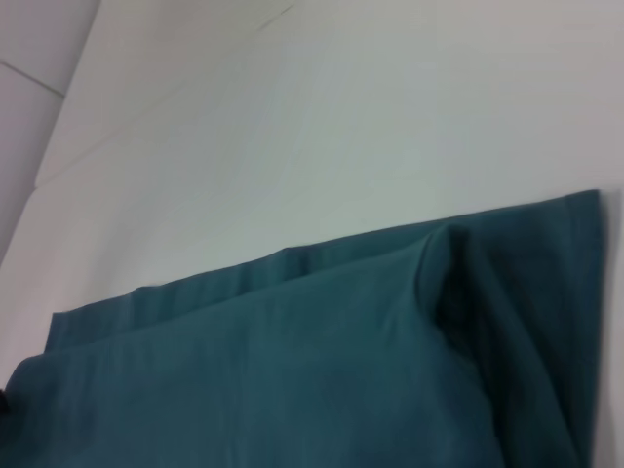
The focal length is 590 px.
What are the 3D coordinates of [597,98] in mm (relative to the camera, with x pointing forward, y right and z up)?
(247, 116, 57)

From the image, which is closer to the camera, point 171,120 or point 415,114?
point 415,114

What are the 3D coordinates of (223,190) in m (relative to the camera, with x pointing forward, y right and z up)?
(0.459, -0.073, 0.036)

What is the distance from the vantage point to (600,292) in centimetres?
21.3

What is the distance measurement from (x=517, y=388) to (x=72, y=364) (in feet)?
1.25

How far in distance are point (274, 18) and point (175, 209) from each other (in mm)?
188

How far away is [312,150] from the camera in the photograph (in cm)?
39.0

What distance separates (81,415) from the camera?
439 mm

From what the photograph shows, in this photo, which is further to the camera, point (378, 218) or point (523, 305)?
point (378, 218)

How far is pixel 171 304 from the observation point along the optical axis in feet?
1.42

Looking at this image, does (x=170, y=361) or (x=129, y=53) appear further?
(x=129, y=53)

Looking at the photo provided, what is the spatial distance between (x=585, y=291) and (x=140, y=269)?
38.6cm

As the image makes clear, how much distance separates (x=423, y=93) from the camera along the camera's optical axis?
0.33m

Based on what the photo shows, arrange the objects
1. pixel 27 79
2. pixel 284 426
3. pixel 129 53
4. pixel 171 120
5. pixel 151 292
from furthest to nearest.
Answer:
pixel 27 79 → pixel 129 53 → pixel 171 120 → pixel 151 292 → pixel 284 426

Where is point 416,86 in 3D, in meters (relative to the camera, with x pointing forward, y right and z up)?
(0.337, 0.056, 0.086)

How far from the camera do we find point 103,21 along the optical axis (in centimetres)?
102.2

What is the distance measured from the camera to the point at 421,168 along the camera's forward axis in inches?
12.06

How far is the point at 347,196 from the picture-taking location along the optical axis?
1.124 feet

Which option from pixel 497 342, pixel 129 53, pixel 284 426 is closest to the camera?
pixel 497 342

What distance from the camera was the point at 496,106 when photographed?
286 mm

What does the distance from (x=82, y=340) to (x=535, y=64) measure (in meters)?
0.43

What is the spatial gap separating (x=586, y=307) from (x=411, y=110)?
0.16 meters

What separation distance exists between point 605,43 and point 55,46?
3.294 feet
